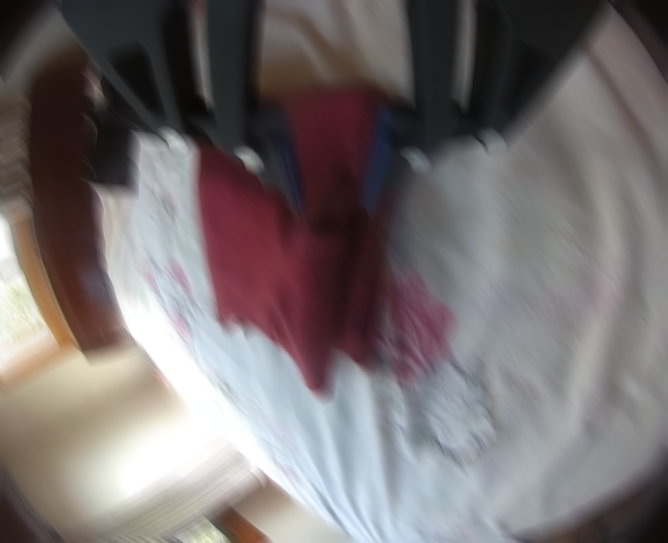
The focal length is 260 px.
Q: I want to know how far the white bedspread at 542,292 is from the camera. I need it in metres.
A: ~0.130 m
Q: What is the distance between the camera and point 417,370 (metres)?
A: ~0.221 m
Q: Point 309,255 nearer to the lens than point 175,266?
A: yes
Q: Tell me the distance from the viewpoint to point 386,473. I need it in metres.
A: ~0.344 m
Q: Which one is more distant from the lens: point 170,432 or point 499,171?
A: point 170,432
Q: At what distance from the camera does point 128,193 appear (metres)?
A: ~0.633 m
